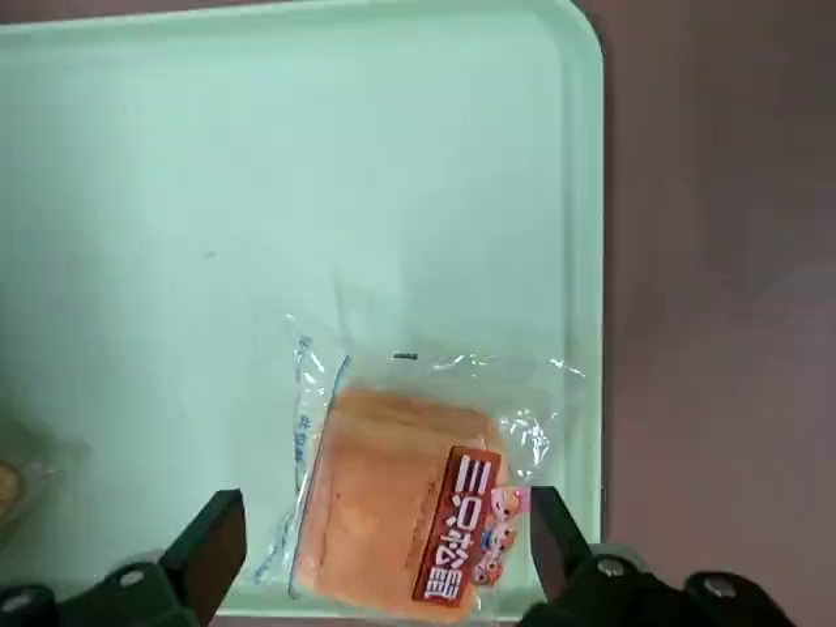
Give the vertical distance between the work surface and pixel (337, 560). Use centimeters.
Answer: ~3.5 cm.
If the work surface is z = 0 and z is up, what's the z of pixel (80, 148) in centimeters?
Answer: ~0.0 cm.
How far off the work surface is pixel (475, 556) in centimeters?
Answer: ~3.4 cm.
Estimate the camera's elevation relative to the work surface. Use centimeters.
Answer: ~21.9 cm.
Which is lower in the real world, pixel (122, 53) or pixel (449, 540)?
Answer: Pixel (122, 53).
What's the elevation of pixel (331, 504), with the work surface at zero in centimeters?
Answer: ~3.3 cm.
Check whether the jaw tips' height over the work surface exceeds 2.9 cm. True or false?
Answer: True.
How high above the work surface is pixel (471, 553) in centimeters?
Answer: ~3.5 cm.
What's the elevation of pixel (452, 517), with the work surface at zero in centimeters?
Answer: ~3.6 cm.
